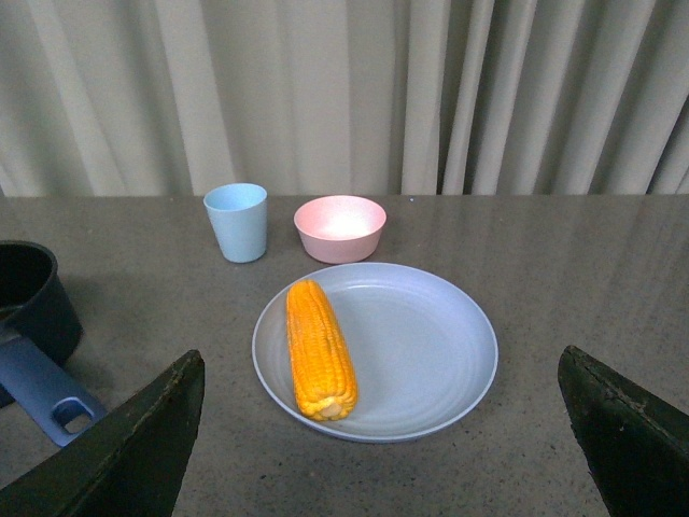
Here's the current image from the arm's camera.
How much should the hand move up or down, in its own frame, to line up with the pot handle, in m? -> 0.135 metres down.
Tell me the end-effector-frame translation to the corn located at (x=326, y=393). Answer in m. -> 0.022 metres left, then 0.181 metres down, then 0.159 metres forward.
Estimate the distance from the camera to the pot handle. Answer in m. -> 0.264 metres.
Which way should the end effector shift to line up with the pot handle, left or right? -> Left.
